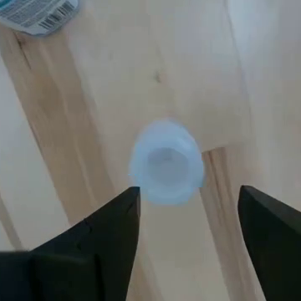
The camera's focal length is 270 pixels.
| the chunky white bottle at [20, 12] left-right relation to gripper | left |
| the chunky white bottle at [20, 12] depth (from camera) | 12.2 cm |
